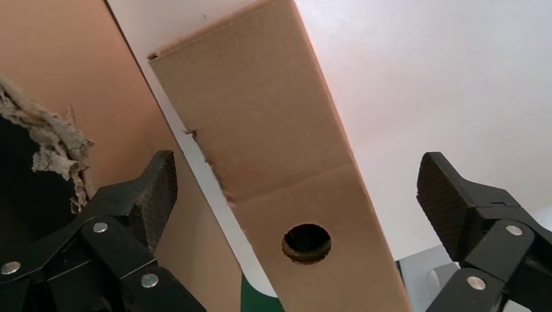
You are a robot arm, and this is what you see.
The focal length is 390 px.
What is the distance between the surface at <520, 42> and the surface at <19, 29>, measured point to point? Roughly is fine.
From the surface at <520, 42> to the surface at <19, 29> it is 37 cm.

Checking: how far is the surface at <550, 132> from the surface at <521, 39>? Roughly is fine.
From the surface at <550, 132> to the surface at <521, 39> it is 11 cm.

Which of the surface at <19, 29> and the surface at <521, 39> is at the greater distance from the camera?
Of the surface at <19, 29> and the surface at <521, 39>, the camera is farther from the surface at <521, 39>.

